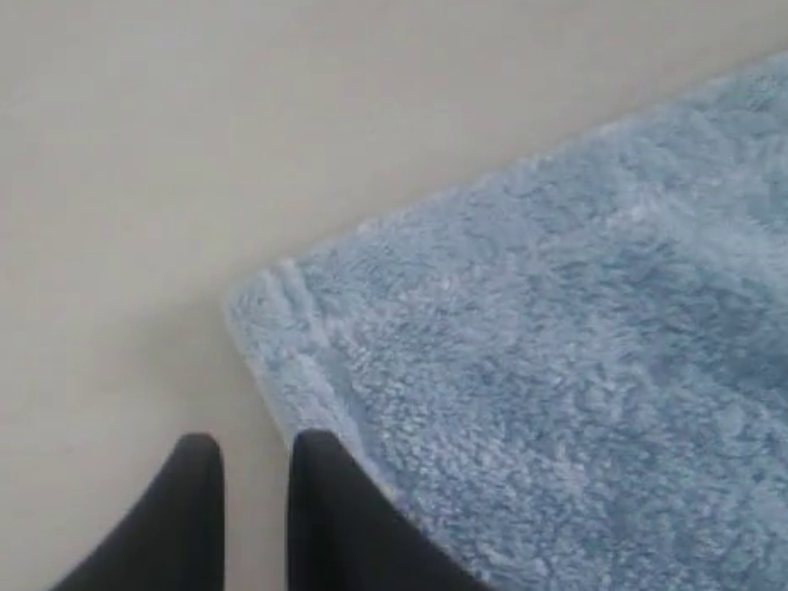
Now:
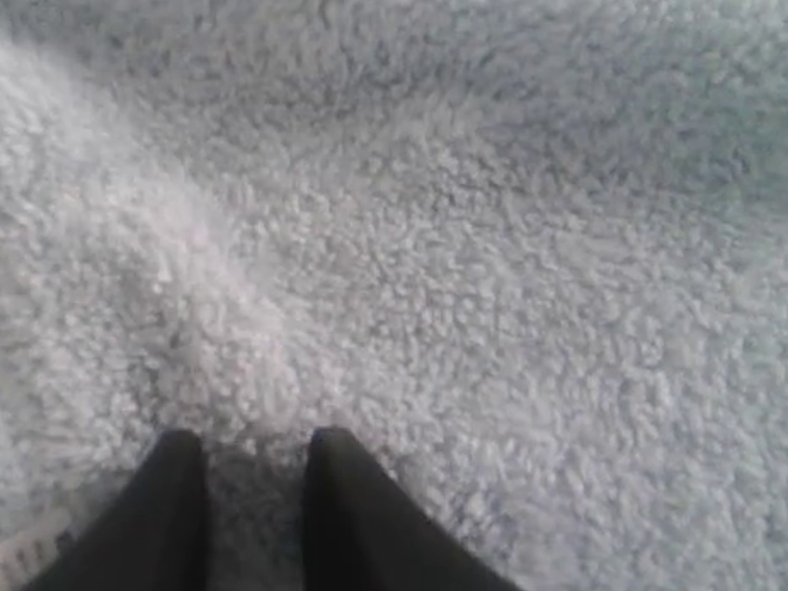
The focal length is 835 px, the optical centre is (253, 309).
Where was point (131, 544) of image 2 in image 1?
on the gripper
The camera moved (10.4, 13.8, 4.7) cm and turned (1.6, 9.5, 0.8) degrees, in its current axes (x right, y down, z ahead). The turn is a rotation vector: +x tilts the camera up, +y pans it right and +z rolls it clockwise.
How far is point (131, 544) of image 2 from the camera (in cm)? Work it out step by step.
Match in image 1: it moves with the camera, so can't triangulate
Estimated depth ~ 8.4 cm
